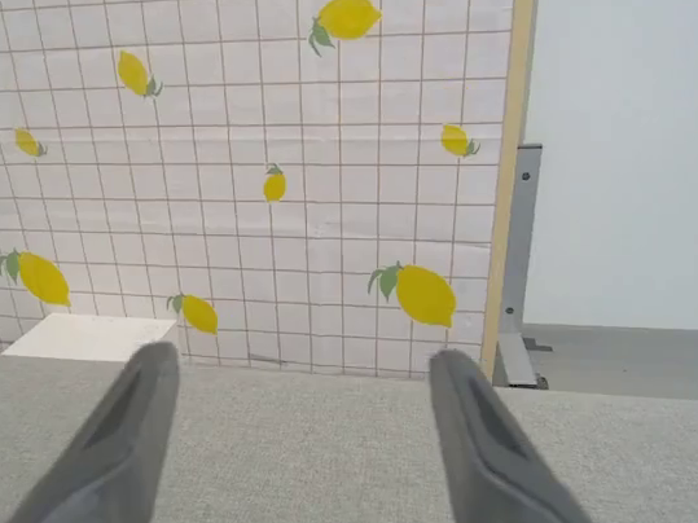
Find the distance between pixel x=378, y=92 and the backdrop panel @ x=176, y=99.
Approximately 26.2 centimetres.
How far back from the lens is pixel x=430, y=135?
Looks like 80.6 centimetres.
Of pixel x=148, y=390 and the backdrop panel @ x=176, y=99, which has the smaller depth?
Pixel x=148, y=390 is closer to the camera.
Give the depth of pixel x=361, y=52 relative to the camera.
78.2 centimetres, roughly.
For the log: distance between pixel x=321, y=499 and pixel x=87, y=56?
Roughly 73.5 centimetres in a straight line.
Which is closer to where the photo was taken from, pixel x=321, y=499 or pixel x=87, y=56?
The nearer one is pixel x=321, y=499.
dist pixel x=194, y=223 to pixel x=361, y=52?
Somewhere around 32.0 centimetres.
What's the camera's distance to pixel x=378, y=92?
I'd say 79.6 centimetres.
